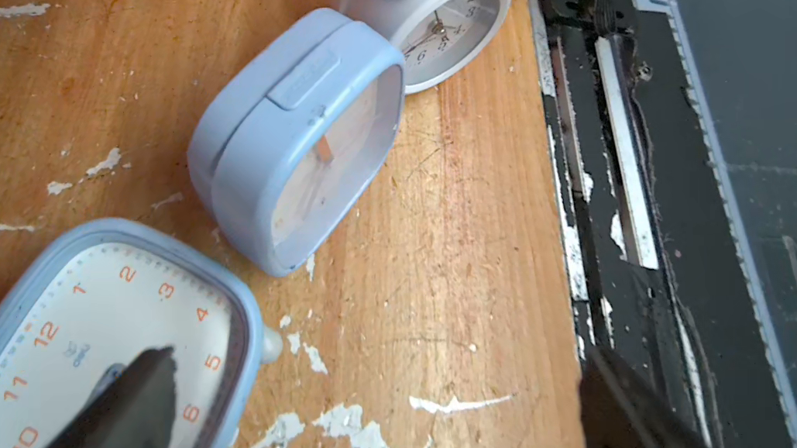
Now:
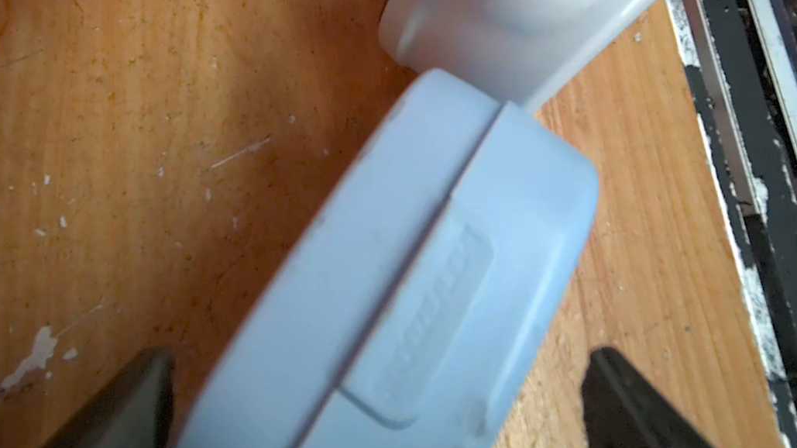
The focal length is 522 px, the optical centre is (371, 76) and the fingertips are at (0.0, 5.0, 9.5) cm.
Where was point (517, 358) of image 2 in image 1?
[343, 96]
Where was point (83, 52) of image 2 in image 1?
[164, 11]
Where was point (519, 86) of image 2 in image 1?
[385, 29]
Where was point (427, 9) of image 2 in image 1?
out of view
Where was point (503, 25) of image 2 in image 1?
out of view
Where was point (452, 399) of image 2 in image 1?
[312, 104]
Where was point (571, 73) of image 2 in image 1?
[413, 30]
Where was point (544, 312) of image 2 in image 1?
[361, 85]
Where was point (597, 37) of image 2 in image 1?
[423, 6]
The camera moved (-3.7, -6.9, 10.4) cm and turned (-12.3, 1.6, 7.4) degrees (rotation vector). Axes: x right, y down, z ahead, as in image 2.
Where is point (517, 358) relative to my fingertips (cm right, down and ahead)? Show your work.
Match in image 1: (343, 96)
Lens distortion: small
Corrected for the turn = (343, 96) rotated by (12.3, -1.6, -7.4) degrees = (323, -12)
Parallax in y = -12 − 358 = -370 px
Pixels from centre = -12 − 76 = -88 px
Depth = (focal length × move down − pixels from centre × move ahead) ÷ parallax = (522 × (-6.9) − (-88) × 10.4) ÷ (-370) = (-3601.8 − (-915.2)) ÷ (-370) = -2686.6 ÷ (-370) = 7.3 cm
Right of the camera ≈ 2.0 cm
Down from the camera ≈ 3.7 cm
Offset = (right, down, depth) − fingertips = (2.0, 3.7, 7.3) − (0.0, 5.0, 9.5) = (2.0, -1.3, -2.2) cm
Between the fingers? no
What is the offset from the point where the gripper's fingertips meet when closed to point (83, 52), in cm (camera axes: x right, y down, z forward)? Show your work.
Match in image 1: (164, 11)
Lens distortion: small
Corrected for the turn = (164, 11) rotated by (12.3, -1.6, -7.4) degrees = (122, -78)
Parallax in y = -78 − 52 = -130 px
Pixels from centre = -78 − 76 = -154 px
Depth = (focal length × move down − pixels from centre × move ahead) ÷ parallax = (522 × (-6.9) − (-154) × 10.4) ÷ (-130) = (-3601.8 − (-1601.6)) ÷ (-130) = -2000.2 ÷ (-130) = 15.4 cm
Right of the camera = (x − centre x) × depth ÷ focal length = (83 − 371) × 15.4 ÷ 522 = -8.5 cm
Down from the camera = (y − centre y) × depth ÷ focal length = (52 − 76) × 15.4 ÷ 522 = -0.7 cm
Offset = (right, down, depth) − fingertips = (-8.5, -0.7, 15.4) − (0.0, 5.0, 9.5) = (-8.5, -5.7, 5.9) cm
Between the fingers? no
